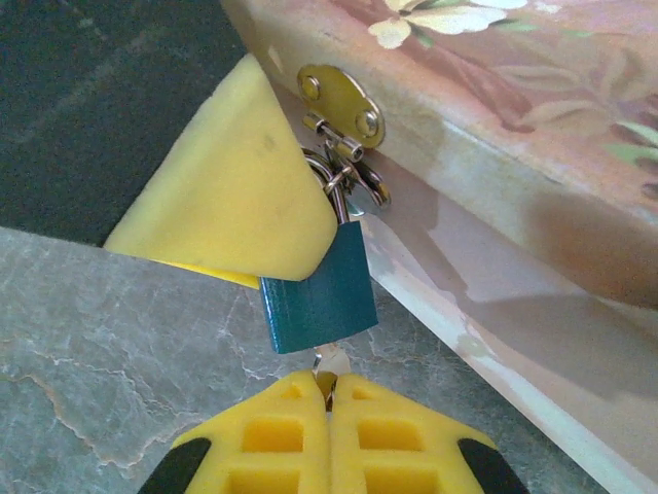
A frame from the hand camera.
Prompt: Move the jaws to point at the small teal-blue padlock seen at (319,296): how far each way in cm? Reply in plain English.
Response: I'd say 0.3 cm left and 2.4 cm up.

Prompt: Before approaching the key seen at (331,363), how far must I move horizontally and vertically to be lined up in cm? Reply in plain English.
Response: Roughly 0.1 cm left and 0.6 cm up.

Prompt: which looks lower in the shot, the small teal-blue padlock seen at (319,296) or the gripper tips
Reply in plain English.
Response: In the shot, the gripper tips appear lower than the small teal-blue padlock seen at (319,296).

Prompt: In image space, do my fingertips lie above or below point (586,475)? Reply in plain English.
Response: In the picture, the fingertips are above point (586,475).

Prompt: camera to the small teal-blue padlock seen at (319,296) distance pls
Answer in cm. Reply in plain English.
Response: I'd say 8.7 cm.

